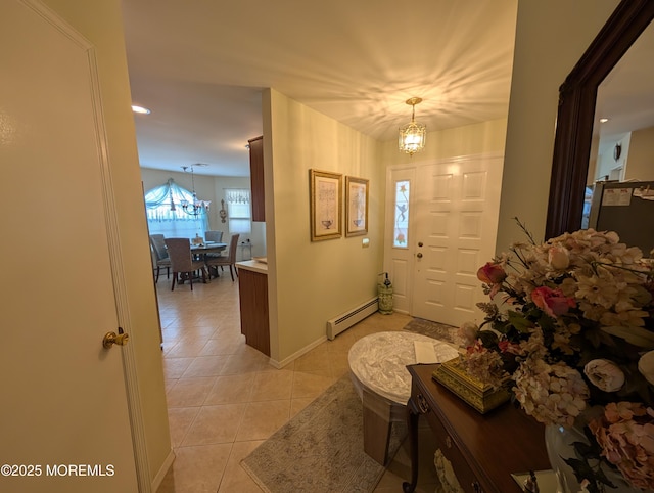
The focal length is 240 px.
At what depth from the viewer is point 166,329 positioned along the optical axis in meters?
3.14

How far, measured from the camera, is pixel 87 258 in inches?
35.6

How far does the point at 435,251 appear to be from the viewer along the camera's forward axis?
319 centimetres

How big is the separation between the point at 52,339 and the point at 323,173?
227 cm

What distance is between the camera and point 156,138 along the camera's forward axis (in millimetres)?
3408

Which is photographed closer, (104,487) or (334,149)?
(104,487)

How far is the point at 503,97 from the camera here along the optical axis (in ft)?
6.95

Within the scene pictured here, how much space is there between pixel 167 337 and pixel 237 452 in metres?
2.05

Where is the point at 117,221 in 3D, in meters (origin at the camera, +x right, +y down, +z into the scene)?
(-0.93, -0.11, 1.06)

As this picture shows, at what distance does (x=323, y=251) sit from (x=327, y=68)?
65.8 inches

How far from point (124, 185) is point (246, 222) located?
6.30 meters

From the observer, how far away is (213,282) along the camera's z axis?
5.27 m

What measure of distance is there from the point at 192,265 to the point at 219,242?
1592mm

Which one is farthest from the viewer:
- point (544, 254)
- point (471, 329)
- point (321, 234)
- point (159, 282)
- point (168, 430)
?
point (159, 282)

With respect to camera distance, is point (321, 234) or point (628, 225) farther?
point (321, 234)

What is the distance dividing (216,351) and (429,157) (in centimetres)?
350

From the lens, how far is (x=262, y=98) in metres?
2.13

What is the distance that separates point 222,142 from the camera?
3.59 metres

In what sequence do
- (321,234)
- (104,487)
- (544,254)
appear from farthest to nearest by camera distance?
(321,234) > (104,487) > (544,254)

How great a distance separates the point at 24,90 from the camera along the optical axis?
2.31 feet

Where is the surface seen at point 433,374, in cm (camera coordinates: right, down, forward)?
(45, 53, 100)

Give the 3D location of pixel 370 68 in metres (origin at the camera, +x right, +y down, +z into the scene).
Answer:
(0.32, -1.29, 1.73)

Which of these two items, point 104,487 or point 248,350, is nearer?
point 104,487
